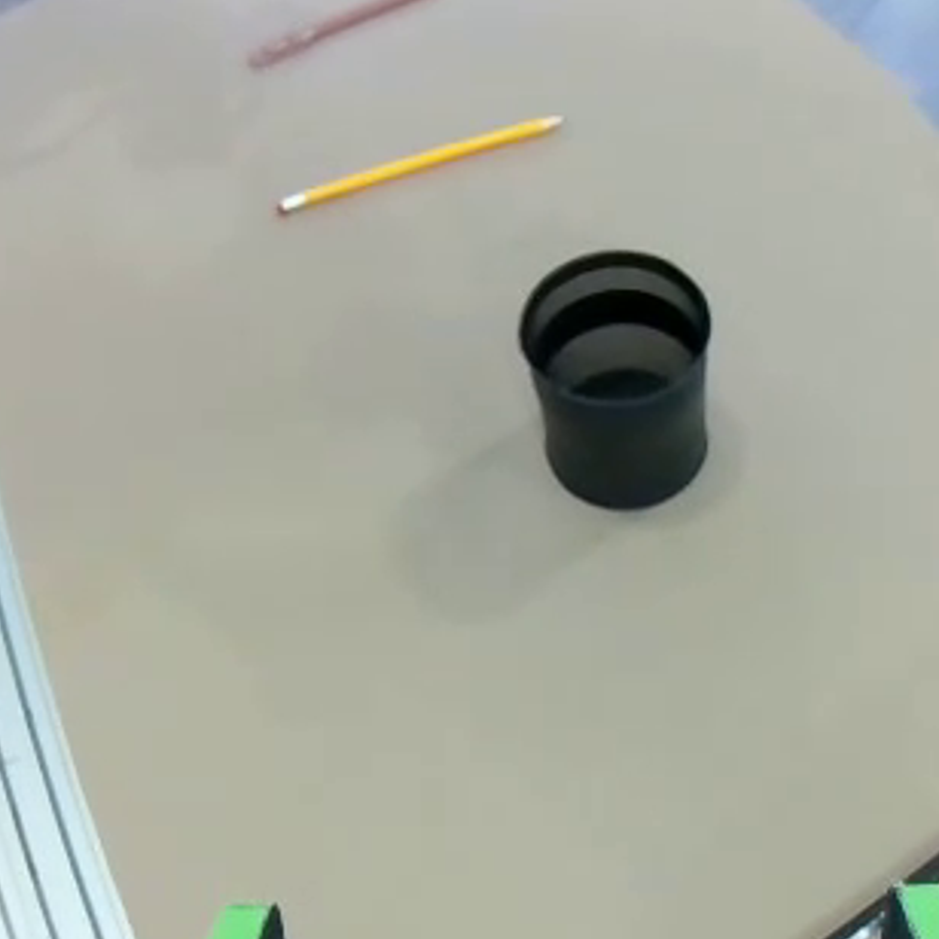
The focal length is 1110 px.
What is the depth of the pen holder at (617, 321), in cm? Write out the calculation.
Physical size ≈ 12.0 cm
Opposite edges: (614, 254), (614, 507)
Size in pixels = 507 − 254 = 253 px
Depth = focal length × physical size / size in pixels = 1110 × 12.0 / 253 = 52.6 cm
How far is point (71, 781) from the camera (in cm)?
65.3
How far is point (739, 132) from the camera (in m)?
0.628
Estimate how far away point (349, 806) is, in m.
0.496
